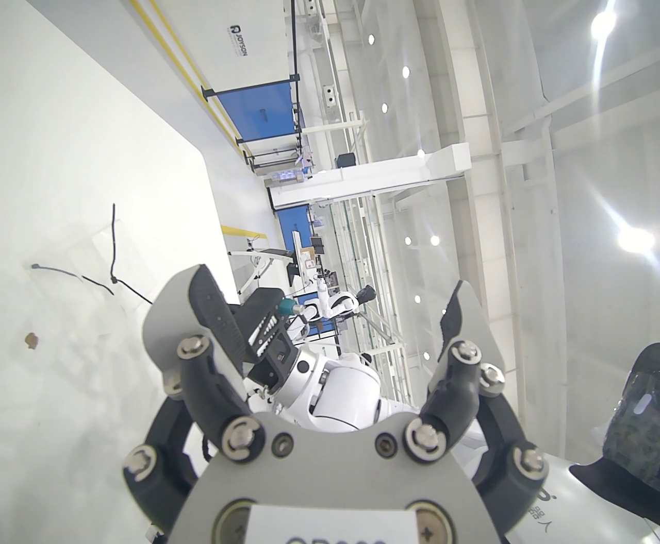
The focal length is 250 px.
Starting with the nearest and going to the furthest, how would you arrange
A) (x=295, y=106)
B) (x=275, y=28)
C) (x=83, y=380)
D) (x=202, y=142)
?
(x=83, y=380) → (x=275, y=28) → (x=202, y=142) → (x=295, y=106)

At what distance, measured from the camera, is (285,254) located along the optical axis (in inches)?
102.35

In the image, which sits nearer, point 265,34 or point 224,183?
point 265,34

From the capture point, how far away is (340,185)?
4470 mm

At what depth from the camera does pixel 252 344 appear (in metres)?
0.20

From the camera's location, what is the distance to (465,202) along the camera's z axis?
13.783ft

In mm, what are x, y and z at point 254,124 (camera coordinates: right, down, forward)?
(-1330, -2398, 3917)

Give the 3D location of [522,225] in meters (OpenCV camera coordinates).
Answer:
(2.766, -0.693, 3.584)

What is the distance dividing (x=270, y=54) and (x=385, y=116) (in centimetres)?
367.2

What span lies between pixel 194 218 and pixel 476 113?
14.931ft

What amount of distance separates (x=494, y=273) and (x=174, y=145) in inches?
178.02

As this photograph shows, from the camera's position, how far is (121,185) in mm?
340

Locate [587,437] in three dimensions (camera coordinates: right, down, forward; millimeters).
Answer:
(3331, 2203, 2908)

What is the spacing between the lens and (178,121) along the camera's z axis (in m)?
2.13

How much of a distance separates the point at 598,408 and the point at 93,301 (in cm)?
461.9

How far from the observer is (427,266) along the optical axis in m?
5.33

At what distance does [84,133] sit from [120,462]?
38.7 cm

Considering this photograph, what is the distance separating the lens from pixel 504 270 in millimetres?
3963

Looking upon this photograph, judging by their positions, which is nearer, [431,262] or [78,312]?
[78,312]

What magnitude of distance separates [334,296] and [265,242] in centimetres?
245.9

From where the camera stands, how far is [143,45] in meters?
1.68

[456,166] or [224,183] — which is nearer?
[224,183]

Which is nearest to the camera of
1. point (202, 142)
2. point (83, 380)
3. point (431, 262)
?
point (83, 380)
